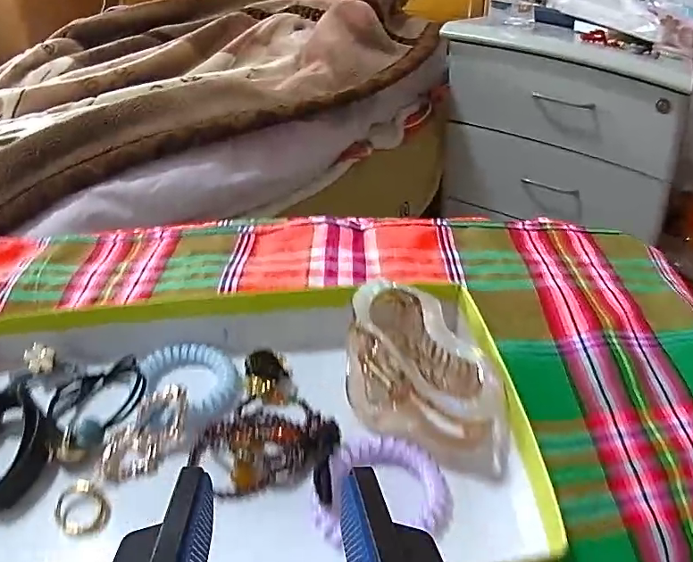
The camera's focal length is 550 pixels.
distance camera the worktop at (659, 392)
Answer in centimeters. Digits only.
24.7
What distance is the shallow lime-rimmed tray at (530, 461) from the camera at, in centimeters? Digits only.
18.3
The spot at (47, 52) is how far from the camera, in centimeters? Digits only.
114.4
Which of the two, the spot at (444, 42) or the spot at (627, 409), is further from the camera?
spot at (444, 42)
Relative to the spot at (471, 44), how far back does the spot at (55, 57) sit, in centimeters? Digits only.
35.2
